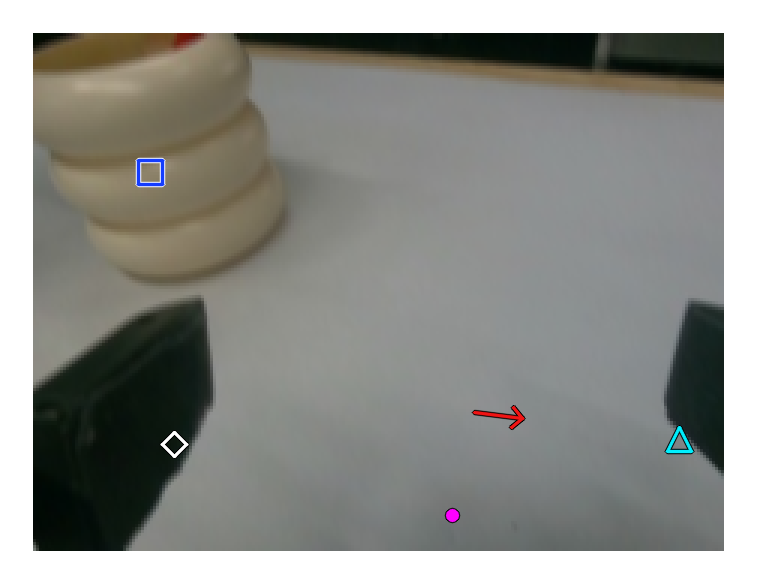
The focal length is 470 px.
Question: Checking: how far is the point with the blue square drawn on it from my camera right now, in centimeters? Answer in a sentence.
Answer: Seen from the camera, the point with the blue square drawn on it lies at a depth of 19.8 cm.

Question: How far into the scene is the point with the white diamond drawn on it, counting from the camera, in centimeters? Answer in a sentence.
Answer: Looking through the camera, the point with the white diamond drawn on it is about 7.5 cm away.

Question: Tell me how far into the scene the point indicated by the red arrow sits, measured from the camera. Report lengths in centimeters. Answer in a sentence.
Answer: The depth of the point indicated by the red arrow is 16.1 cm.

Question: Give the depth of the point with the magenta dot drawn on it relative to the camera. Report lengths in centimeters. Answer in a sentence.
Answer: Judging by eye, the point with the magenta dot drawn on it is 14.0 cm from the camera.

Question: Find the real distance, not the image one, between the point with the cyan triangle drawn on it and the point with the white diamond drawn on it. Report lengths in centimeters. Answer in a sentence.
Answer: The estimated distance from the point with the white diamond drawn on it to the point with the cyan triangle drawn on it is 15.0 cm.

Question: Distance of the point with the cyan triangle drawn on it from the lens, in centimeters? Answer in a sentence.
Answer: The point with the cyan triangle drawn on it lies at roughly 14.8 cm from the camera.

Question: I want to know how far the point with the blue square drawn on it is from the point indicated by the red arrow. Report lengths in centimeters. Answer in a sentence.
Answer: The distance separating the point with the blue square drawn on it and the point indicated by the red arrow is roughly 17.6 cm.

